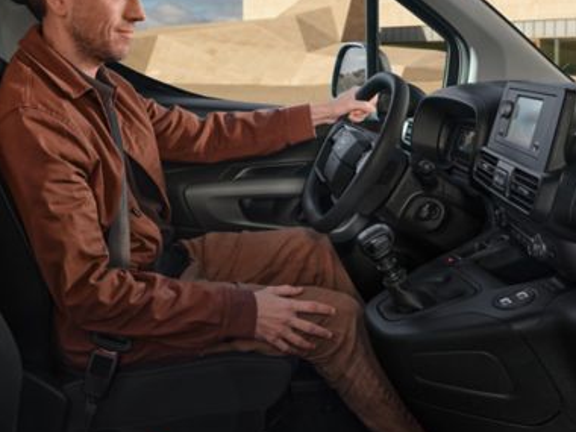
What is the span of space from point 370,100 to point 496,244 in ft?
2.11

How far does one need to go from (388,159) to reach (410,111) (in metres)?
0.47

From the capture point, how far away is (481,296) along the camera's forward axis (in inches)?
62.8

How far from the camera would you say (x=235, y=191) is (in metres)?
2.62

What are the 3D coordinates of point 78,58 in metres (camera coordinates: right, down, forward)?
(-0.47, -0.36, 1.77)

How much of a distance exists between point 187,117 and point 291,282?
627mm

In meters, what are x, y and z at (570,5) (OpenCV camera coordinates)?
(5.91, -4.40, 16.10)

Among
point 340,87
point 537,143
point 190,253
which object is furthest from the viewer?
point 340,87

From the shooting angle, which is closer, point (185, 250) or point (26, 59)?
point (26, 59)

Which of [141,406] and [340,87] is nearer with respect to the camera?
[141,406]

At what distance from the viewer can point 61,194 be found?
1450 mm

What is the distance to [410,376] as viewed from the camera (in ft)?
5.54

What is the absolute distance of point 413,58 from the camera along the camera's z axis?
3.23 m

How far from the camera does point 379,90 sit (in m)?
2.15

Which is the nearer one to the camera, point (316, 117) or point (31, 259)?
point (31, 259)

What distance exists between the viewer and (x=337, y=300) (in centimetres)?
179

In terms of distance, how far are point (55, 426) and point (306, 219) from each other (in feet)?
3.08

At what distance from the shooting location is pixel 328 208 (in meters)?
2.20

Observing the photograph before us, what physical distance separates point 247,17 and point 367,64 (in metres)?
14.4

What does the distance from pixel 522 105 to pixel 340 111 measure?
0.77 meters

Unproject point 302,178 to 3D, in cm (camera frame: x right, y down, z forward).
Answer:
(5, -13, 262)

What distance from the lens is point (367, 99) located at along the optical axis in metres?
2.23

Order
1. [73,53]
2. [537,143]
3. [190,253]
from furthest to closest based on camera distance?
[190,253]
[73,53]
[537,143]
